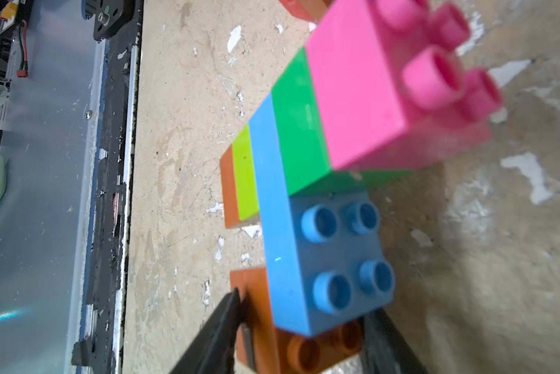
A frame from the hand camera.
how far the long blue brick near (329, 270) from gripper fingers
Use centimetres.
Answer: About 3.5 centimetres.
